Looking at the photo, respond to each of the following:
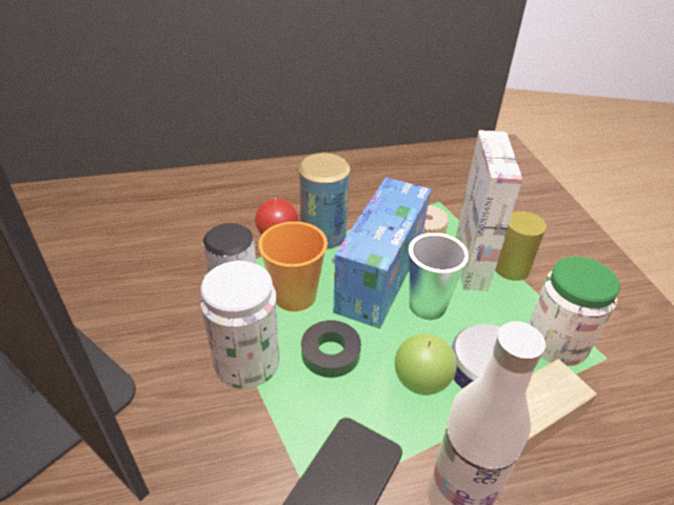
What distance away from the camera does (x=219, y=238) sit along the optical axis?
0.575 metres

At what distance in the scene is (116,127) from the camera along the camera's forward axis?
0.934 metres

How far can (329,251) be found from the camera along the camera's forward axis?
764 millimetres

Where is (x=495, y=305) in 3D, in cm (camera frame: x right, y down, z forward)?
(20.2, 6.8, 69.6)

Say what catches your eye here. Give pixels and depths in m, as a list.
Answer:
- cylinder (520, 245): 0.690 m
- jar (241, 324): 0.519 m
- cup (430, 282): 0.622 m

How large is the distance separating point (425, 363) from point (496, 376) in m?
0.188

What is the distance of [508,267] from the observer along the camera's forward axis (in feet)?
2.360

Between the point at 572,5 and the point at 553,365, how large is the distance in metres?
2.474

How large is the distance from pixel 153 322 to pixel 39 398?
0.144 m

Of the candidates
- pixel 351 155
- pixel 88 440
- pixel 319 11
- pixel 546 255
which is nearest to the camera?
pixel 88 440

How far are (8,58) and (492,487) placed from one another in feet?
2.874

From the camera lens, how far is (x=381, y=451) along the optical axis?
0.535 meters

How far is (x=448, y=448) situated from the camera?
1.435ft

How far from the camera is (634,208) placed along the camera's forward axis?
6.787 ft

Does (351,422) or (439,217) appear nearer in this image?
(351,422)

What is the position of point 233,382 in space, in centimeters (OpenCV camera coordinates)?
(-11.0, 13.8, 58.1)

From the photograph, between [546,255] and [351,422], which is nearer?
[351,422]

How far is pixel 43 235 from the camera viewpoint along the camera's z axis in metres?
0.776
